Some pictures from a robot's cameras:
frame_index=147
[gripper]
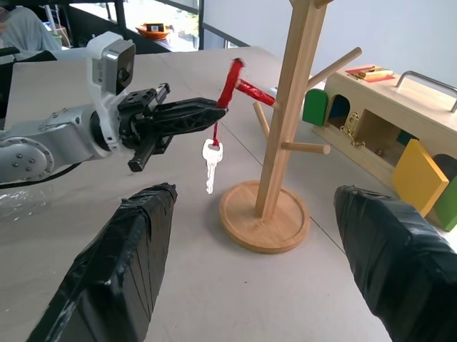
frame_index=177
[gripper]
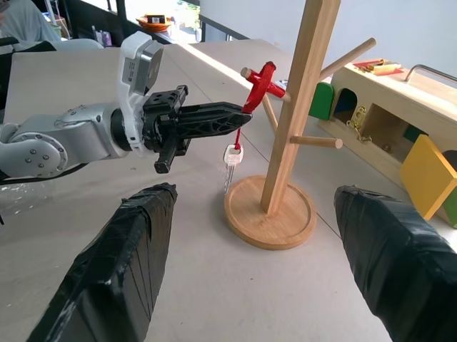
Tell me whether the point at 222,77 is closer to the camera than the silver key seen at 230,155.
No
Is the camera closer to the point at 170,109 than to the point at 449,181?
Yes
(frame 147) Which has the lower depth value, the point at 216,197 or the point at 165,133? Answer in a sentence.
Between the point at 216,197 and the point at 165,133, the one closer to the camera is the point at 165,133.
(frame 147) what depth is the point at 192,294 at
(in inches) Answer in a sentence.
The point at 192,294 appears at a camera distance of 11.4 in.
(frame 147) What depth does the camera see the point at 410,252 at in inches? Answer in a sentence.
The camera's distance to the point at 410,252 comes out to 2.4 in.
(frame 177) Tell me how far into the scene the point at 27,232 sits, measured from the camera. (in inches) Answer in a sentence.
The z-distance from the camera to the point at 27,232 is 12.6 in.
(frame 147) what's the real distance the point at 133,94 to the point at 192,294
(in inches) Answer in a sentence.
Taking depth into account, the point at 133,94 and the point at 192,294 are 8.4 in apart.
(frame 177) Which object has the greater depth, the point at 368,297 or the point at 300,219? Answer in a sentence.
When the point at 368,297 and the point at 300,219 are compared by camera distance, the farther is the point at 300,219.
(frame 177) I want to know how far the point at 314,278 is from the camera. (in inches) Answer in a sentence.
The camera's distance to the point at 314,278 comes out to 12.4 in.
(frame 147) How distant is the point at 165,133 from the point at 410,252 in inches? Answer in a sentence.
The distance from the point at 410,252 to the point at 165,133 is 9.9 in.
